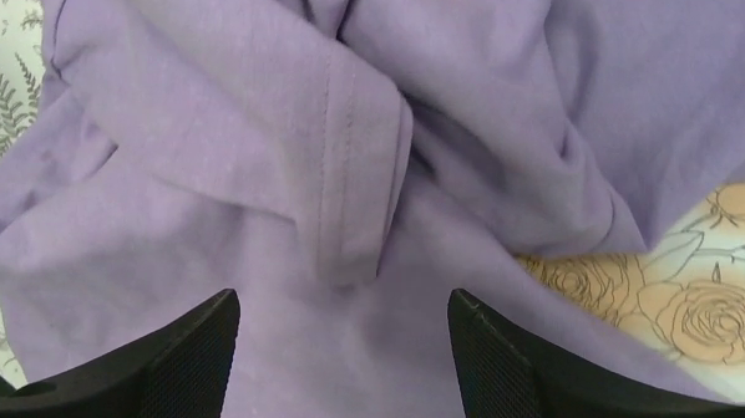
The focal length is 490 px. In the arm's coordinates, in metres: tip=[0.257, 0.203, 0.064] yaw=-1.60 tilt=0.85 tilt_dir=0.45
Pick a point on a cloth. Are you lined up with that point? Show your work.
Cloth: at (330, 127)
Spot straight below the gripper: (382, 280)
Error right in the picture ≈ 0.005 m, after correcting for the viewing angle (in raw pixels, the point is left of the landing spot)
Error up in the picture ≈ 0.051 m
Picture right, in the arm's axes = (cos(yaw), sin(yaw)) = (cos(-1.60), sin(-1.60)) = (-0.029, -1.000)
Picture up, in the arm's axes = (-sin(yaw), cos(yaw)) = (1.000, -0.029)
Move = error right · picture right + error up · picture up = 0.005 · (-0.029, -1.000) + 0.051 · (1.000, -0.029) = (0.051, -0.006) m
Goal = tip + move = (0.257, 0.203) + (0.051, -0.006) = (0.308, 0.197) m
Length of the move = √(0.051² + (-0.006)²) = 0.051 m
Lined up (within 0.02 m)? 0.051 ≥ 0.02, so no
